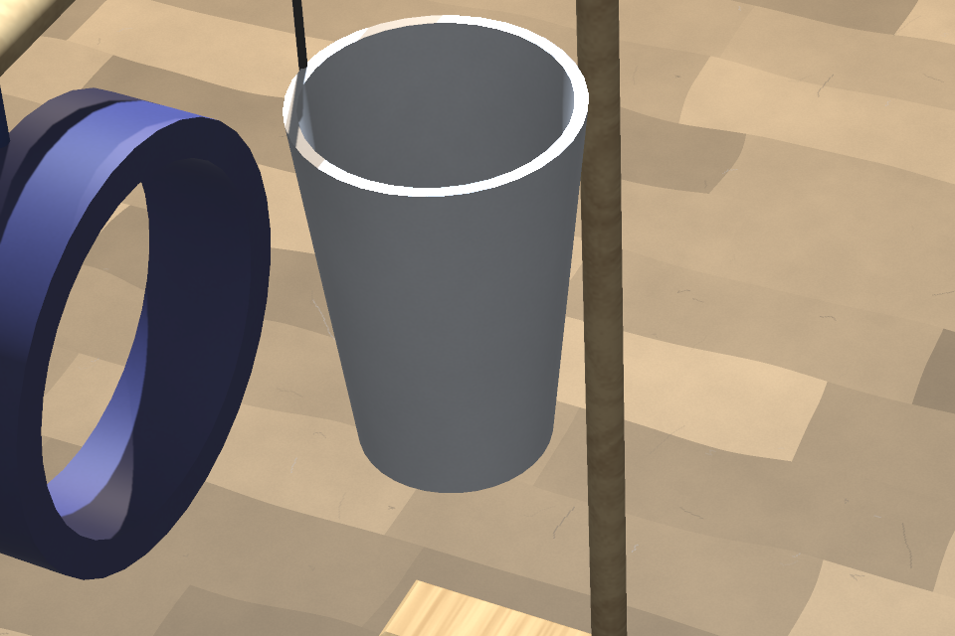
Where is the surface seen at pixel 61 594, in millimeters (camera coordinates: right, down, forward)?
(-148, 98, 1048)

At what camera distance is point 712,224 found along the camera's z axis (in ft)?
3.914

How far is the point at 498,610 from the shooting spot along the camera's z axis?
1017 mm

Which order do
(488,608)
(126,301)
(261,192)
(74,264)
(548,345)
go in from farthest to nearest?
(126,301), (488,608), (548,345), (261,192), (74,264)

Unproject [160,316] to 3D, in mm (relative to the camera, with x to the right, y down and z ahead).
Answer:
(-65, 0, 609)

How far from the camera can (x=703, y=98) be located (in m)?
1.258

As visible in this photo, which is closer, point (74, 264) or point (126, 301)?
point (74, 264)

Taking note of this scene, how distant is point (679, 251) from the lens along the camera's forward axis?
1180mm

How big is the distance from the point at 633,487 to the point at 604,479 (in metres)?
0.152

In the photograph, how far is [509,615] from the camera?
101.5 cm

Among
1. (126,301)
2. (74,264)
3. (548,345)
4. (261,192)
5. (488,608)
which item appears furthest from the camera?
(126,301)

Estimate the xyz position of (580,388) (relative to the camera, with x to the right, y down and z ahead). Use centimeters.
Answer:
(3.9, 2.7, 112.1)

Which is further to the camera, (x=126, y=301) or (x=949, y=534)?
(x=126, y=301)

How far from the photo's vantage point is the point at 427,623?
1013mm

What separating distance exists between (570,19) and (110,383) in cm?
29.6

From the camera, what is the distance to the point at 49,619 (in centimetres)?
103.9

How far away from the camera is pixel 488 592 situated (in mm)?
1040

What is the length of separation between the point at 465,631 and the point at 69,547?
18.22 inches

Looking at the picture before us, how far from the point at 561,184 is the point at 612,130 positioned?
209mm

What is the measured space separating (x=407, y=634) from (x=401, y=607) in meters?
0.013

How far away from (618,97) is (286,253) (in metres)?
0.374

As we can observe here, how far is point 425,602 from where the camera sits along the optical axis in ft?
3.350
